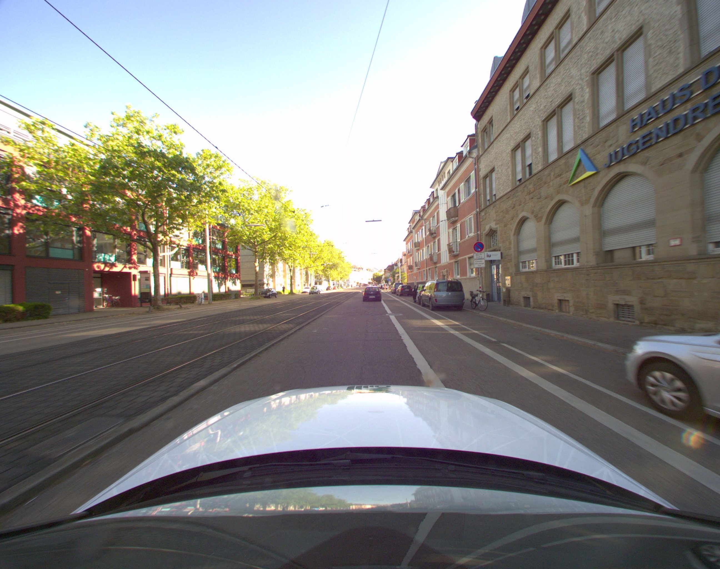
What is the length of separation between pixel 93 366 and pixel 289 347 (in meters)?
3.56

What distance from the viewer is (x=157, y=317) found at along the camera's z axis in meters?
15.3

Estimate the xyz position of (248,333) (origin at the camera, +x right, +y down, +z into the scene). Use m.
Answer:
(-3.47, 1.49, 8.04)

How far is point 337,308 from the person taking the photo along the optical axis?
57.6 feet

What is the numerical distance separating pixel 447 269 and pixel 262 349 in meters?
24.6

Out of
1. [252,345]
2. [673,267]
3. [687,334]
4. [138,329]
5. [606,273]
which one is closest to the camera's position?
[687,334]

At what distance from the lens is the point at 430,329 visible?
9.14 m

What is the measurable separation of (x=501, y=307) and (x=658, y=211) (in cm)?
851

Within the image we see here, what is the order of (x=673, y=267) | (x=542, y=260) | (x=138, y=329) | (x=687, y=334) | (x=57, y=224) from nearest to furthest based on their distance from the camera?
1. (x=687, y=334)
2. (x=673, y=267)
3. (x=138, y=329)
4. (x=542, y=260)
5. (x=57, y=224)

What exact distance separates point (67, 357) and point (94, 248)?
20.9m

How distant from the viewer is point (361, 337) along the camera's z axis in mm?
7687

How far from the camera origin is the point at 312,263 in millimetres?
66854

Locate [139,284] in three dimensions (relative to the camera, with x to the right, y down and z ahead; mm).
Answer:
(-19505, 182, 23300)

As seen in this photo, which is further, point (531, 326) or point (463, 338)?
point (531, 326)

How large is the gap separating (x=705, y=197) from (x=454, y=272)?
19.2 m

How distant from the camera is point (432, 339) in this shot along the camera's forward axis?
24.4ft

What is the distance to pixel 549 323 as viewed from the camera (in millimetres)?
9369

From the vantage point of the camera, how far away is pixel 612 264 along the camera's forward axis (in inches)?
348

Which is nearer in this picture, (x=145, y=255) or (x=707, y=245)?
(x=707, y=245)

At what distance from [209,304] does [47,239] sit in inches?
474

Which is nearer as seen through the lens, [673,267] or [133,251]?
[673,267]

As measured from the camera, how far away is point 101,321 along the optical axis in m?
14.7

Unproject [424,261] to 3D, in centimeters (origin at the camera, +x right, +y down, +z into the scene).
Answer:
(882, -323, 4031)
